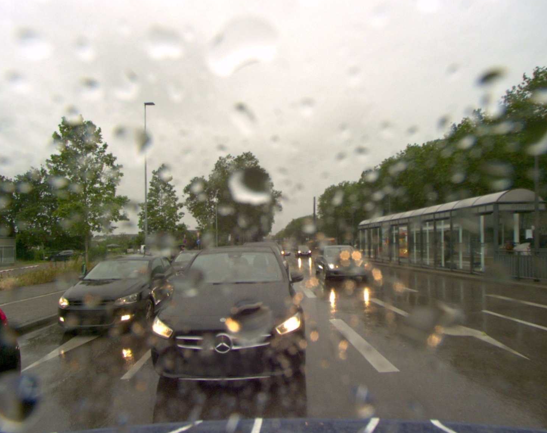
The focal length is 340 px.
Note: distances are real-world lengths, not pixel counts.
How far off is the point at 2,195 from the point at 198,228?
34727 millimetres

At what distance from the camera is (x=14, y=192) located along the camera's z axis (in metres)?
56.7

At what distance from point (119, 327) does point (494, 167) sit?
3964 centimetres

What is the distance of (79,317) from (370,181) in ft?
213

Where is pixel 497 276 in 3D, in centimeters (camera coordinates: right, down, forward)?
(773, 211, 1215)

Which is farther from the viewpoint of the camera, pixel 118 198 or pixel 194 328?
pixel 118 198

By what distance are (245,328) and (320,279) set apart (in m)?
12.6

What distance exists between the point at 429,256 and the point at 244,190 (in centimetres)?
4231

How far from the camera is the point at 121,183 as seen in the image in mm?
19735

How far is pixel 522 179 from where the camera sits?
39660mm

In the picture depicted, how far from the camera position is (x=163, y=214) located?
31412 mm

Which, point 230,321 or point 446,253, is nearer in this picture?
point 230,321

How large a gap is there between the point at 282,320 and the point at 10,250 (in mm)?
64111

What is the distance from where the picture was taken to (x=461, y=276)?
1400cm

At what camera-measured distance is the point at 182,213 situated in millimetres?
31582

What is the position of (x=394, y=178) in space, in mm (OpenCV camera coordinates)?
(21102, -6346, 62304)

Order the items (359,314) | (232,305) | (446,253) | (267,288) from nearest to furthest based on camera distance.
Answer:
1. (232,305)
2. (267,288)
3. (359,314)
4. (446,253)

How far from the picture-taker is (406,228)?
64.5 ft

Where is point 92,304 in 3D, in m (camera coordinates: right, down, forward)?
(-3.21, 1.55, 5.82)

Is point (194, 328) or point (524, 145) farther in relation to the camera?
point (524, 145)

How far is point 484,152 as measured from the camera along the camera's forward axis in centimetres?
3650

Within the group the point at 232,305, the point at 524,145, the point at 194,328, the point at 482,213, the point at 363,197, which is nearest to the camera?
the point at 194,328

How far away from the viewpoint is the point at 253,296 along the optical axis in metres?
4.38
